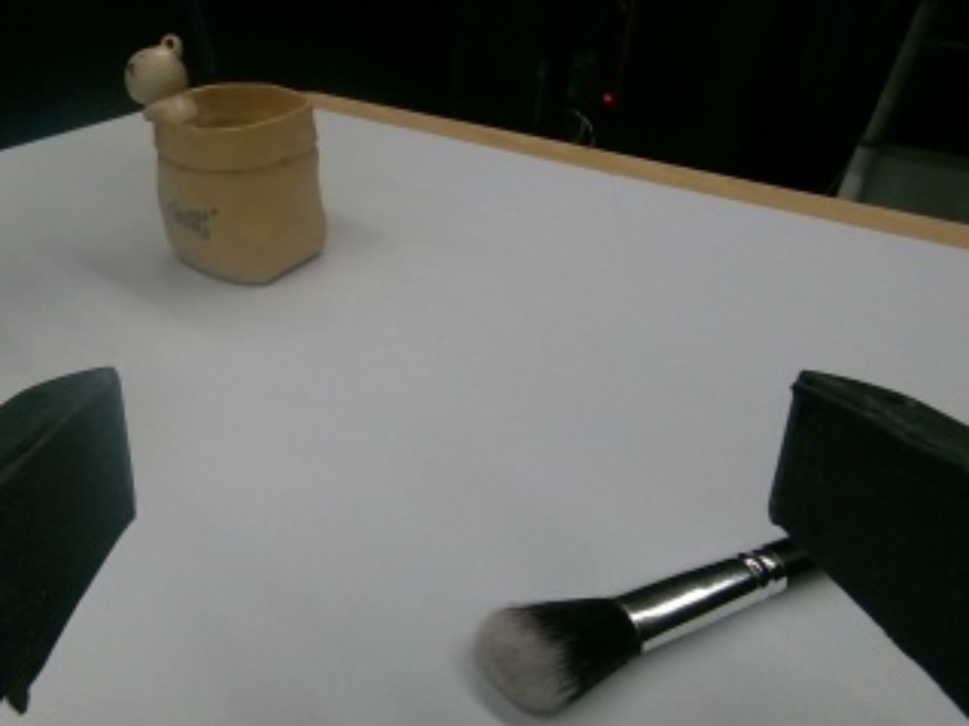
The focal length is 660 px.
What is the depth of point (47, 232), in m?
0.382
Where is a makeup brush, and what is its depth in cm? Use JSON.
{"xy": [554, 645], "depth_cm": 14.7}
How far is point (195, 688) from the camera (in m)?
0.161
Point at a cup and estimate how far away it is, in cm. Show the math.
Location: (241, 208)
Endpoints: (158, 193), (318, 174)
Size in pixels = √((318 − 158)² + (193 − 174)²) = 161 px
True size ≈ 7.8 cm
Distance = focal length × true size ÷ size in pixels = 660 × 7.8 ÷ 161 = 32.0 cm
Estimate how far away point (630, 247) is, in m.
0.340
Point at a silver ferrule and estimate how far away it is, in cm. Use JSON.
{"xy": [675, 606], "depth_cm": 15.8}
